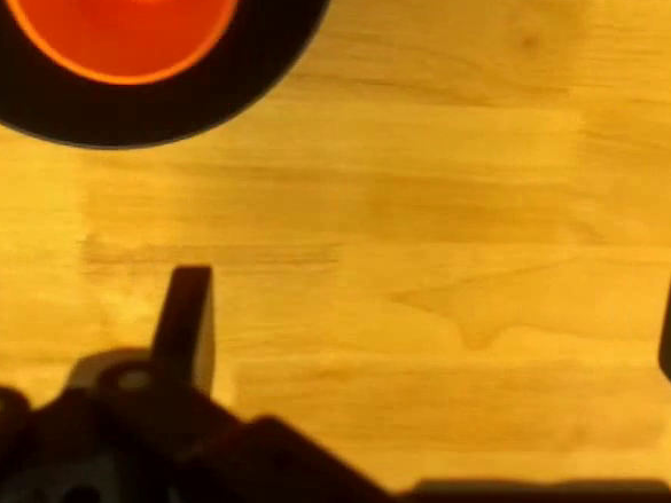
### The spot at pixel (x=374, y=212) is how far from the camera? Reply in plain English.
The spot at pixel (x=374, y=212) is at a depth of 43.1 centimeters.

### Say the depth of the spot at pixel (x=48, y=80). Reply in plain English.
The spot at pixel (x=48, y=80) appears at a camera distance of 33.1 centimeters.

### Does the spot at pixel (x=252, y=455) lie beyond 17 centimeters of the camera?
No.

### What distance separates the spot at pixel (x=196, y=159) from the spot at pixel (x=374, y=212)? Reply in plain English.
The distance of the spot at pixel (x=196, y=159) from the spot at pixel (x=374, y=212) is about 9.4 centimeters.

